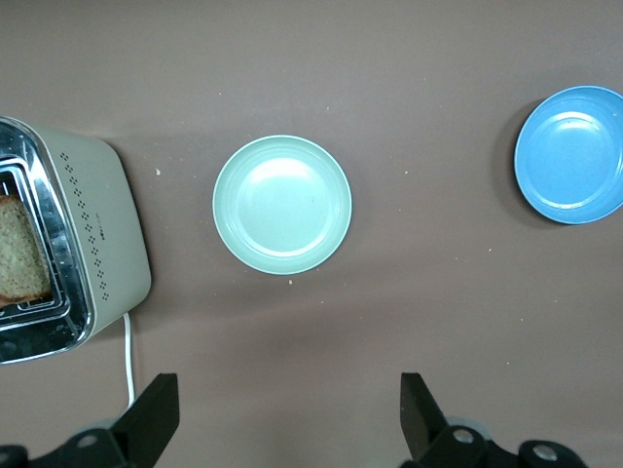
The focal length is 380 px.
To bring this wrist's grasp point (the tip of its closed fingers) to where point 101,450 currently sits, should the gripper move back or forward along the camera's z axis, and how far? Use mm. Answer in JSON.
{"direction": "back", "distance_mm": 65}

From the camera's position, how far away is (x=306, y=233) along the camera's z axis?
0.56 meters

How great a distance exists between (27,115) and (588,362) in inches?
37.20

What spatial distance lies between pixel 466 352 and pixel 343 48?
506 mm

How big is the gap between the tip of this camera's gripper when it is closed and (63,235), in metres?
0.34

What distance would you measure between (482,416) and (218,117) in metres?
0.64

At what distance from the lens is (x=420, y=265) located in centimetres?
58.5

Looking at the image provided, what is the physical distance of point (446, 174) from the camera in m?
0.57

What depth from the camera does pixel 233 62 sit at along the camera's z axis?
534 millimetres

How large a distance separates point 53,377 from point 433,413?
0.67 metres

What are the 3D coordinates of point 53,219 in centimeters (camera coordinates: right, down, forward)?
(-26.4, -1.9, 37.7)

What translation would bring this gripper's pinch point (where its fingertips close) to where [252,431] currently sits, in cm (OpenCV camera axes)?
(-9.1, 25.3, 44.9)

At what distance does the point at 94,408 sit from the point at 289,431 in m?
0.31

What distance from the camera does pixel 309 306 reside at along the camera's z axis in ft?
1.93

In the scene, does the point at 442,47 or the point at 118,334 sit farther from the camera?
the point at 118,334

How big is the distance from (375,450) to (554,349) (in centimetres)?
33.9

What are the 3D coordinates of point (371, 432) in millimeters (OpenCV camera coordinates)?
(94, 321, 621)

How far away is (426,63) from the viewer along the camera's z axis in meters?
0.54

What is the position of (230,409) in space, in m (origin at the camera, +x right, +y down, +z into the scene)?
(-0.136, 0.277, 0.606)

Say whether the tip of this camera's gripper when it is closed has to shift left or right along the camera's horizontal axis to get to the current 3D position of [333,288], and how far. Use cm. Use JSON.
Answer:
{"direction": "right", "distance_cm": 3.9}

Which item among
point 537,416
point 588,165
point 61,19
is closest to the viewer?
point 61,19

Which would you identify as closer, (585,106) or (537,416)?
(585,106)

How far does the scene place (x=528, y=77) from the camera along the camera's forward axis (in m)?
0.55

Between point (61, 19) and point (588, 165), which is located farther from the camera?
point (588, 165)

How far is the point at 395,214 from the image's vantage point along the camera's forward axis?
1.879ft

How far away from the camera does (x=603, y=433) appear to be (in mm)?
636

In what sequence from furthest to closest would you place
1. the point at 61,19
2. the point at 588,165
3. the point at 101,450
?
the point at 588,165 → the point at 61,19 → the point at 101,450
